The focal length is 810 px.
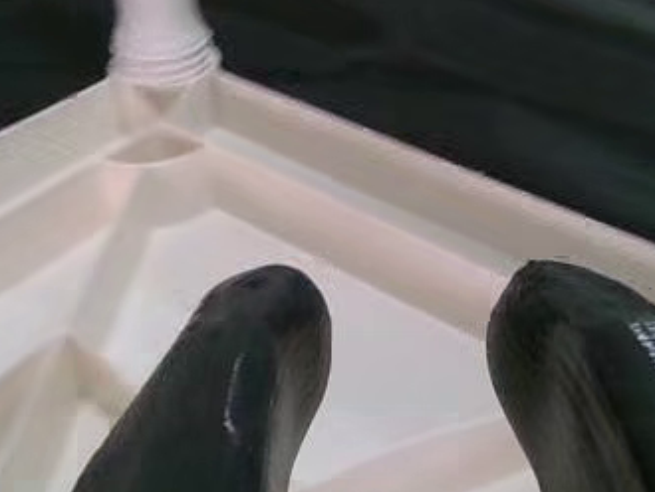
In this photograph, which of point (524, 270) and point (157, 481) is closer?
point (157, 481)

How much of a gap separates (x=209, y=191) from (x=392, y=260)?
91 mm

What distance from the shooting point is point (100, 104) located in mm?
363

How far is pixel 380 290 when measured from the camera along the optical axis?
0.313 meters

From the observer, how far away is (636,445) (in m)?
0.063

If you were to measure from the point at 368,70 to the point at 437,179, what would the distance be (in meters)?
0.136

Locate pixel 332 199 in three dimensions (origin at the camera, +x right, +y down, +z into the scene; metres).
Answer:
(0.002, -0.018, 0.325)

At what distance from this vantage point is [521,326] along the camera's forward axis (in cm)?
8.6

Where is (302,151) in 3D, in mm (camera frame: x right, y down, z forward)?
(-11, -40, 348)

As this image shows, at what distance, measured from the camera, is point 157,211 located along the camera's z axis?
33.6 cm

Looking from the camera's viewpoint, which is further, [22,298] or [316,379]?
[22,298]

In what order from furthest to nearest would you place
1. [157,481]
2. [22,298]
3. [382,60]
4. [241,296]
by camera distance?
[382,60]
[22,298]
[241,296]
[157,481]

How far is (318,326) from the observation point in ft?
0.303

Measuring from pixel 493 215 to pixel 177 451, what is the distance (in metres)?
0.264

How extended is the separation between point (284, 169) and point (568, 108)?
0.521 feet

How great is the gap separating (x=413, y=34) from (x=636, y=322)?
16.42 inches

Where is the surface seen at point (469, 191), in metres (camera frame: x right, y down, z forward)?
(0.056, -0.021, 0.317)

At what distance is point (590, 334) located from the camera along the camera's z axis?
0.236 feet

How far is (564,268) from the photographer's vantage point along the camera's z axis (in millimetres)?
90

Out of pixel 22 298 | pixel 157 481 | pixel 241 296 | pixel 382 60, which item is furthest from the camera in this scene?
pixel 382 60

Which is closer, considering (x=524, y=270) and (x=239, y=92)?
(x=524, y=270)

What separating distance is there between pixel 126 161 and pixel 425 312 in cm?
14.8

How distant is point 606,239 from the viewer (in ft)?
0.973
